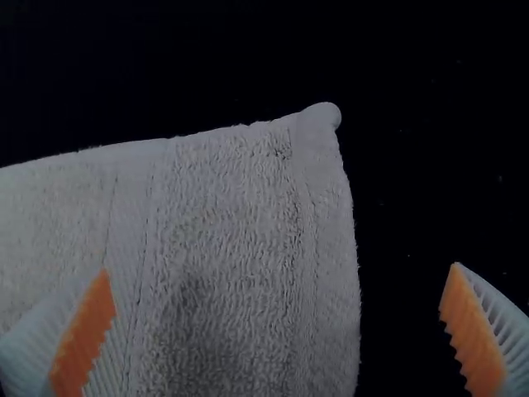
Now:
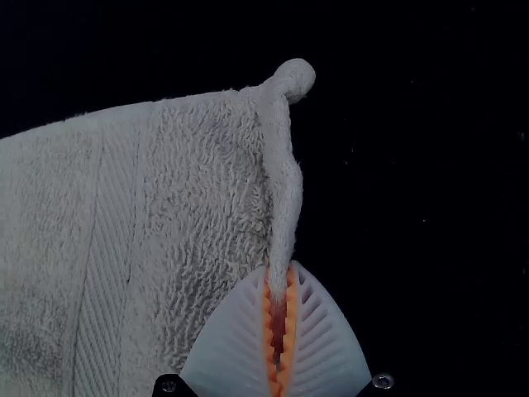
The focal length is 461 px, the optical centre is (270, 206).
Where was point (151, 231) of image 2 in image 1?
[164, 257]
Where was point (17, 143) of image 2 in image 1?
[28, 171]
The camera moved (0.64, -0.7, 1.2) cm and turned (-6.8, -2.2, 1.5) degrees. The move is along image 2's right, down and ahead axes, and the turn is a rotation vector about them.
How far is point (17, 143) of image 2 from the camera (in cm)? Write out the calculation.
Match in image 1: (28, 171)
Lens distortion: too large to triangulate
Depth by eye ≈ 16.3 cm
